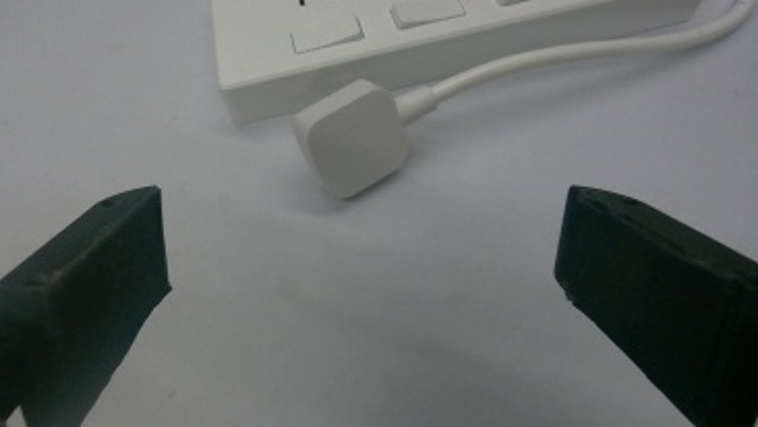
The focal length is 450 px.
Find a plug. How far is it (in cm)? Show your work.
Location: (351, 125)
Opposite edges: (309, 163), (399, 113)
Size in pixels = √((399 - 309)² + (163 - 113)²) = 103 px
Real size ≈ 3.8 cm
Distance = focal length × real size / size in pixels = 450 × 3.8 / 103 = 16.6 cm
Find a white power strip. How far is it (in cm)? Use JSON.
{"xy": [388, 7], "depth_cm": 19.5}
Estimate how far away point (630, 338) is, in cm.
7.8
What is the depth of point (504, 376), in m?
0.139
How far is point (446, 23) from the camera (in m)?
0.185
